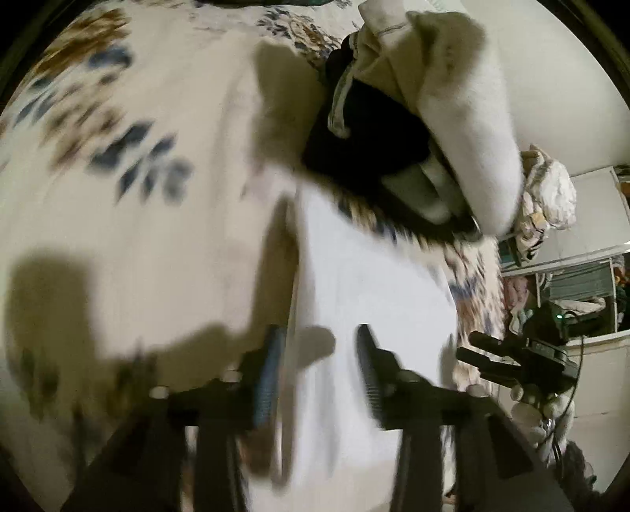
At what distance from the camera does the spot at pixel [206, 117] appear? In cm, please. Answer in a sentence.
The spot at pixel [206, 117] sits 15.1 centimetres from the camera.

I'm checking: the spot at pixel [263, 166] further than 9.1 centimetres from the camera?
Yes

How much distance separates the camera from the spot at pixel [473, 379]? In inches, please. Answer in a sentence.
The camera sees the spot at pixel [473, 379] at a depth of 13.4 inches.

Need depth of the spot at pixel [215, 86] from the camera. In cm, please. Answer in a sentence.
From where the picture was taken, the spot at pixel [215, 86] is about 15.7 centimetres away.

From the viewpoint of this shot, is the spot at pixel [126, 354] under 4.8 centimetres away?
No

